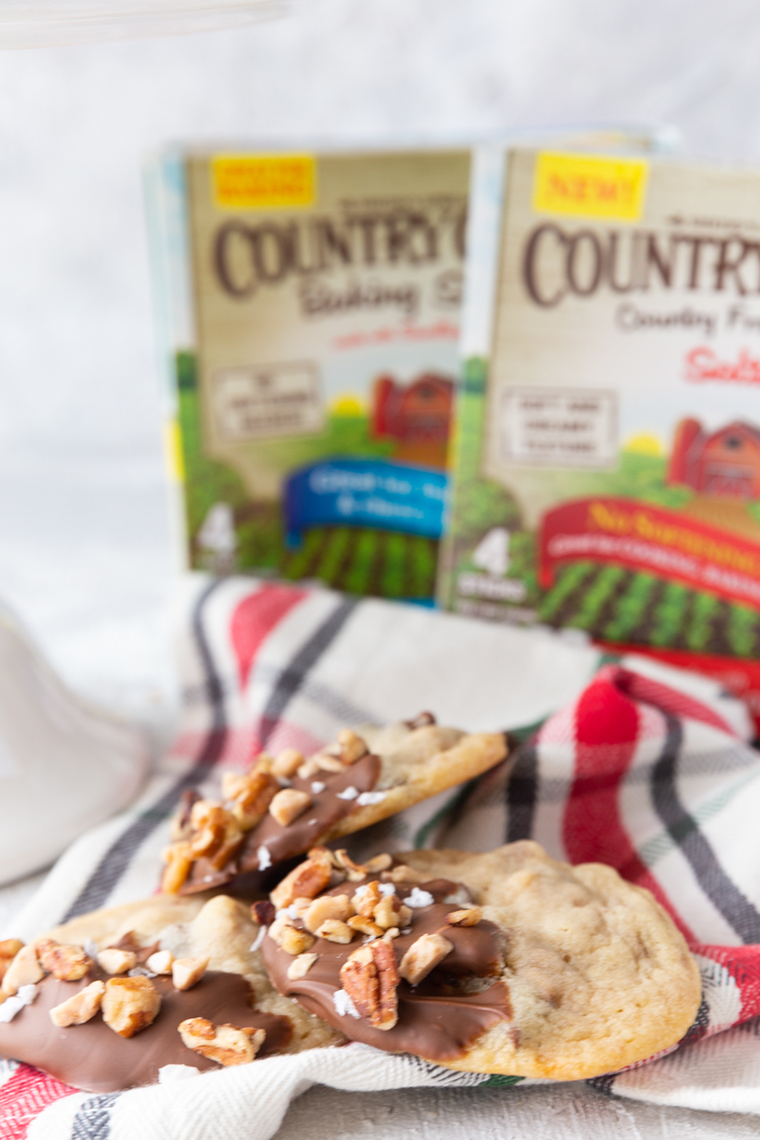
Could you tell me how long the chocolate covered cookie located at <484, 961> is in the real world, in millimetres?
82mm

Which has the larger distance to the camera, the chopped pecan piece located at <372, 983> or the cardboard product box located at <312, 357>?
The cardboard product box

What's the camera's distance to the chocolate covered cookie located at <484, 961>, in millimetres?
308mm

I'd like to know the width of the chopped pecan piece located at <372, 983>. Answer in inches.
0.4in

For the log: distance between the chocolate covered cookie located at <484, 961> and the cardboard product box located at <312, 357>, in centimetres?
23.2cm

